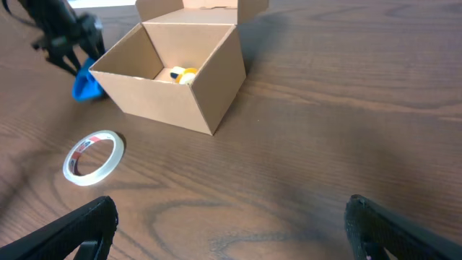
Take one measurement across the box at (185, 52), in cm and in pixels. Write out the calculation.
Real span ≈ 21.1 cm
Edges: (123, 37), (244, 68)
Span in pixels = √((244 − 123)² + (68 − 37)²) = 125 px
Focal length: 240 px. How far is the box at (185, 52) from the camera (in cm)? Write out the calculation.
Depth = focal length × real span / span in pixels = 240 × 21.1 / 125 = 40.5 cm
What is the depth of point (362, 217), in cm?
8.5
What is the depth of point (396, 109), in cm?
30.8
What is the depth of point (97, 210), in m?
0.081
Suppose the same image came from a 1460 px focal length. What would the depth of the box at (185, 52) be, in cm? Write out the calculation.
Depth = focal length × real span / span in pixels = 1460 × 21.1 / 125 = 246.4 cm
